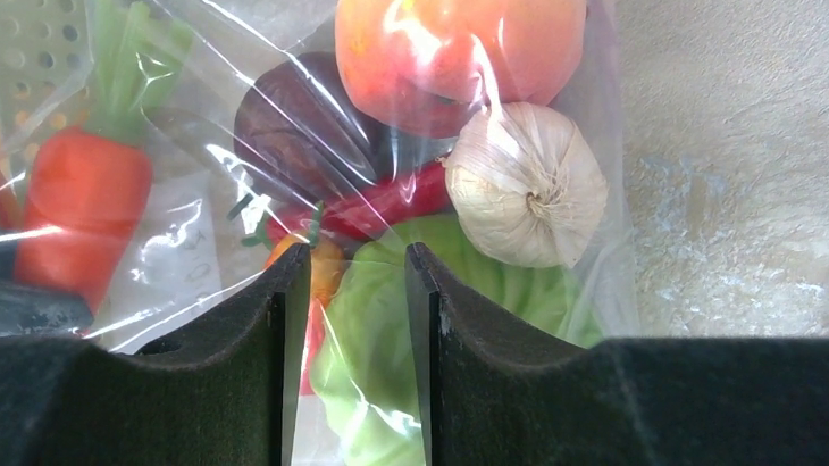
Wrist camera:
If an object sitting exactly at the photo's centre swapped places with the carrot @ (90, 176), which way would that object move, right or left? Return JSON. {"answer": "left"}
If the camera were rotated 180 degrees about its viewing axis, would the carrot appear to the right of the gripper? Return JSON. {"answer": "yes"}
